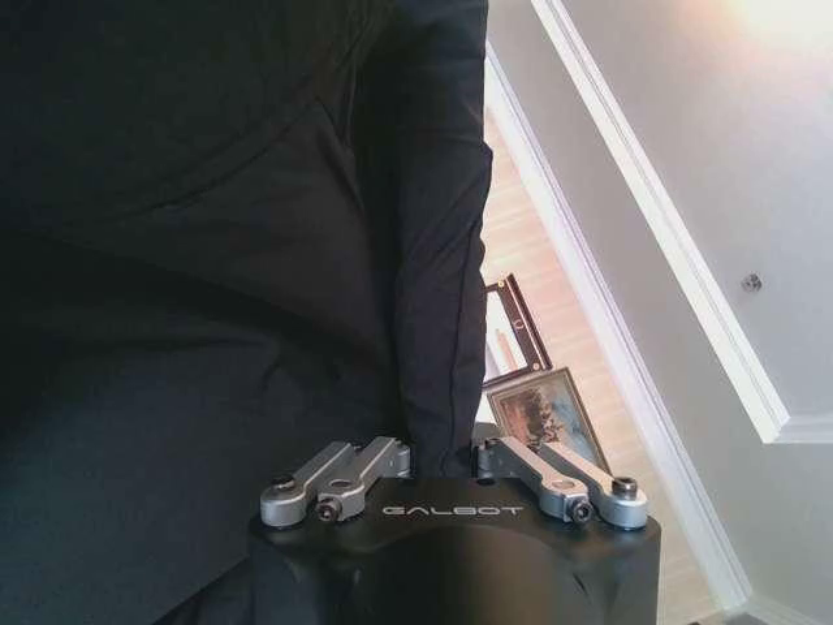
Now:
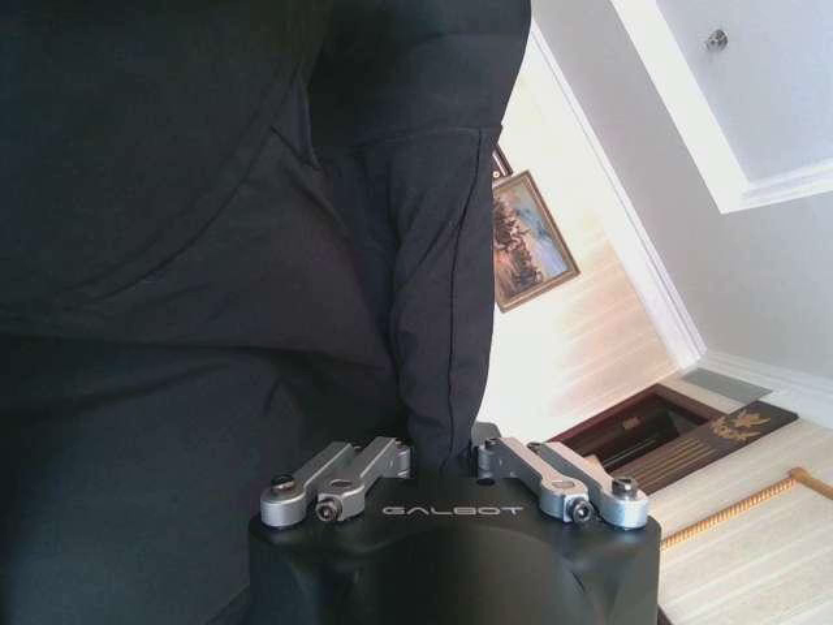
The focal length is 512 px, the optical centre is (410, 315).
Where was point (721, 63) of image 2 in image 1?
[757, 303]
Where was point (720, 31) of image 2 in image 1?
[754, 275]
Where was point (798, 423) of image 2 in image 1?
out of view
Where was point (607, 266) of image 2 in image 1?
[641, 476]
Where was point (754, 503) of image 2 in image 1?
out of view
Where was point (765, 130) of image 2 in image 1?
[804, 370]
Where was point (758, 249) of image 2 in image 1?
[805, 488]
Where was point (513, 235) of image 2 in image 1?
[547, 427]
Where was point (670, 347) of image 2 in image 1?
[712, 581]
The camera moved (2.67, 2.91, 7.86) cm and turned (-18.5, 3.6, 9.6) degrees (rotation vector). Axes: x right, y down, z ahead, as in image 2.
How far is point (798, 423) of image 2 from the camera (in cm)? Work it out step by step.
In image 1: out of view, so can't triangulate
Depth by eye ≈ 239.0 cm
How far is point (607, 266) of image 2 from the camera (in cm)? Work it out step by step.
In image 1: (641, 476)
Lens distortion: small
With the camera's turn undone = (641, 476) rotated by (18.5, -3.6, -9.6) degrees = (605, 269)
Shift in y = 269 - 266 = 3 px, too small to triangulate
Depth by eye ≈ 360.8 cm
